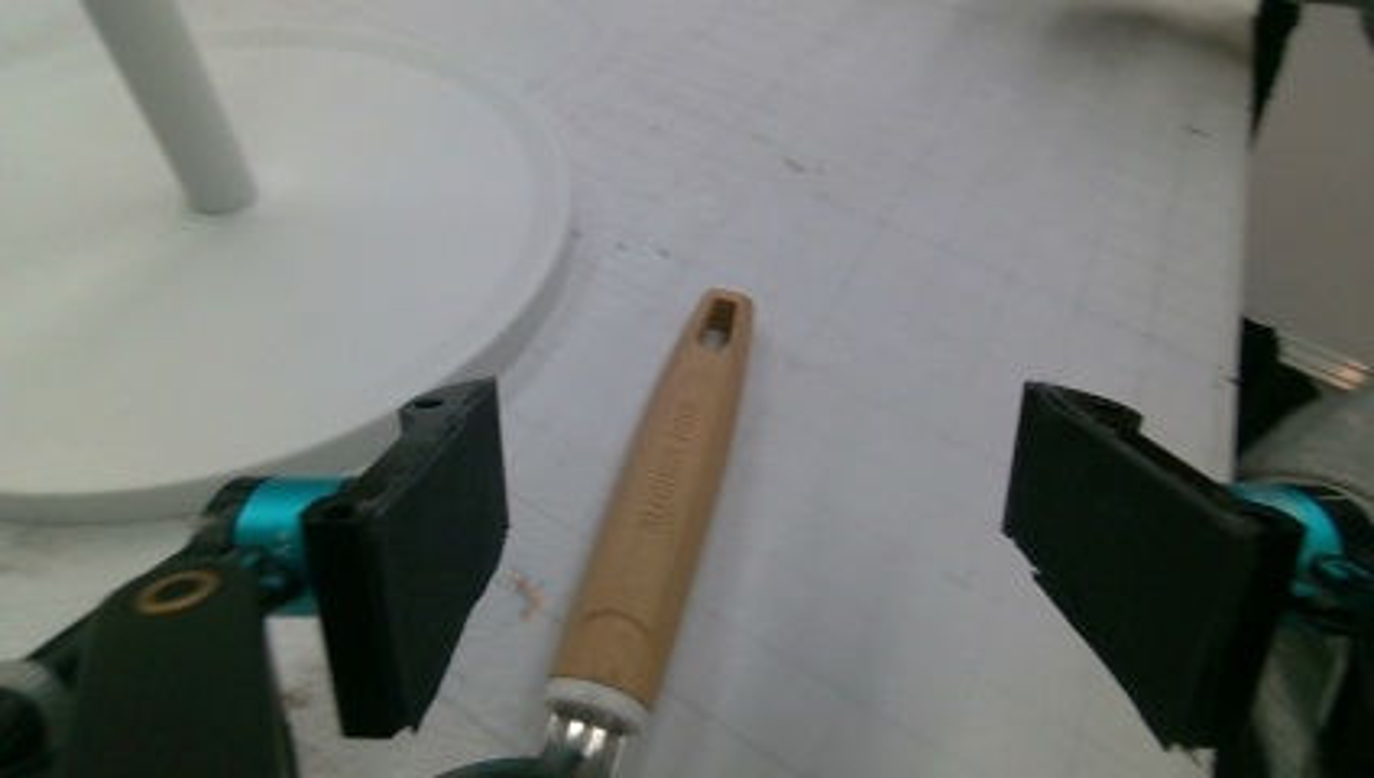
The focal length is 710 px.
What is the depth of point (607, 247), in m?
0.232
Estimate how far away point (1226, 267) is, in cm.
26.0
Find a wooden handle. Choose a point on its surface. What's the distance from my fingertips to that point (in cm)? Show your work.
Where the fingertips would meet: at (747, 435), depth ≈ 11.4 cm
Wooden handle: at (636, 578), depth ≈ 14.3 cm
Ahead = object depth - fingertip depth = 14.3 - 11.4 = 2.9 cm
Right of the fingertips ≈ -2.0 cm
Down from the fingertips ≈ 3.1 cm
Straight-line distance = sqrt(ahead^2 + right^2 + down^2) = sqrt(2.9^2 + (-2.0)^2 + 3.1^2) = 4.7 cm
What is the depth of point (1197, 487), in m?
0.069
